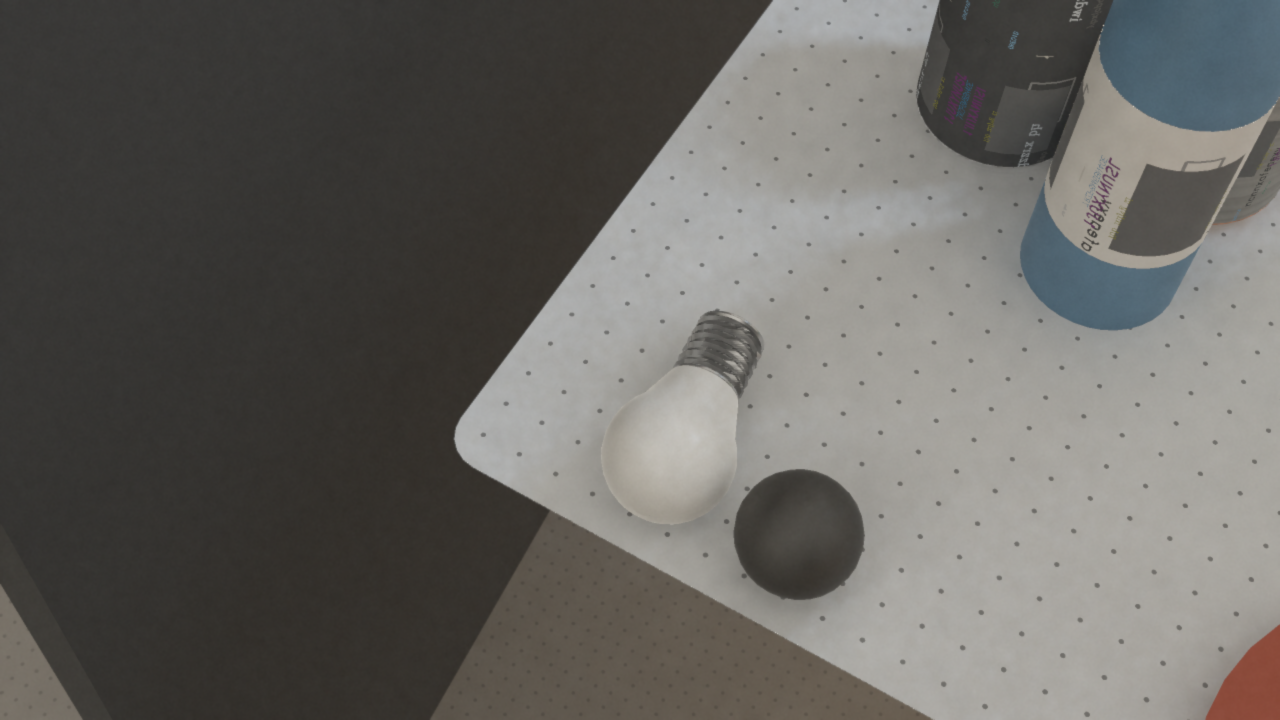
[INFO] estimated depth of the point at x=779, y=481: 57.9 centimeters
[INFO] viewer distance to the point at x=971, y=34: 64.9 centimeters
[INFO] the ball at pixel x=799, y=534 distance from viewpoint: 56.7 centimeters
